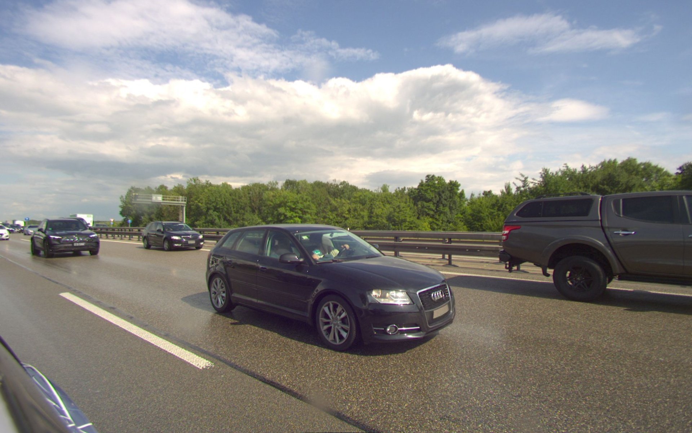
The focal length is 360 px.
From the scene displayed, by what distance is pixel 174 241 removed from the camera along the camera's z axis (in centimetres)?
1784

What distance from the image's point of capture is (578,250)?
621 centimetres

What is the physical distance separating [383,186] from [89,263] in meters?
64.0

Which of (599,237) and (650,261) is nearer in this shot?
(650,261)

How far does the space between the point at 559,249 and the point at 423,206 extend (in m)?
58.6

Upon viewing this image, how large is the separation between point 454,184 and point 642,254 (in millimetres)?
62593

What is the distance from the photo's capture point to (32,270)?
1153 cm

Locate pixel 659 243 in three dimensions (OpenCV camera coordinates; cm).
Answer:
(493, 42, 557)

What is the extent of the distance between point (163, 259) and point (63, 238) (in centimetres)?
518

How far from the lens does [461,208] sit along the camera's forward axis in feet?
213

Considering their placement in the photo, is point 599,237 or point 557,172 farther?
point 557,172

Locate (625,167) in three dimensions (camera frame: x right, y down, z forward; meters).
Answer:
(45.87, -7.51, 57.83)

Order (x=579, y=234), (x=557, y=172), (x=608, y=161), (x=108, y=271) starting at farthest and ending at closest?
(x=608, y=161)
(x=557, y=172)
(x=108, y=271)
(x=579, y=234)

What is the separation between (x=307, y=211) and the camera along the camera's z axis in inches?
2610

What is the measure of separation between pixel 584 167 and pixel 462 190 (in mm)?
19293

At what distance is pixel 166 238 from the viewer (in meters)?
17.8

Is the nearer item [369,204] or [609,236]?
[609,236]

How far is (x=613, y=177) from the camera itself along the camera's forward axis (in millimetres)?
47568

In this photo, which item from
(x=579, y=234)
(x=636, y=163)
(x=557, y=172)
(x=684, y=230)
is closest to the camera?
(x=684, y=230)

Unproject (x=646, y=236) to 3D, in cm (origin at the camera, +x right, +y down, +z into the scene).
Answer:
(482, 33, 566)

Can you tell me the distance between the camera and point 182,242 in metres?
18.0

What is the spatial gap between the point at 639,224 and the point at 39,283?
41.7 ft

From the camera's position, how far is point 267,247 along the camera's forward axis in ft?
18.3
